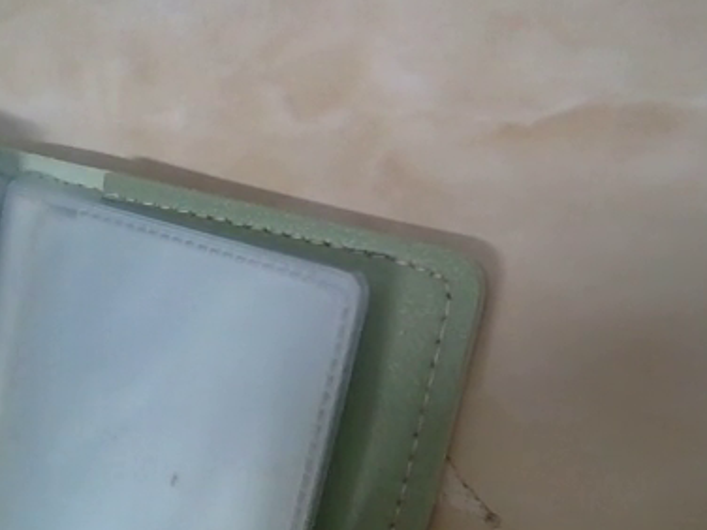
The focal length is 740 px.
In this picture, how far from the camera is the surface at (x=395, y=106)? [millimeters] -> From the viewpoint of this photo, the surface at (x=395, y=106) is 97 millimeters away.
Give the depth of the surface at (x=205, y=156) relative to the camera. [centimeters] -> Along the camera's viewing axis, the surface at (x=205, y=156) is 10.8 centimeters out.
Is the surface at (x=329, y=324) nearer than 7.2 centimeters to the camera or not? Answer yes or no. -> no
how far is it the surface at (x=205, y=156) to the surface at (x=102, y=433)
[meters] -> Measured in 3D, the distance from the surface at (x=205, y=156) to the surface at (x=102, y=433) is 0.042 meters.
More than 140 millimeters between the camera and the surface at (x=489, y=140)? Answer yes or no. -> no
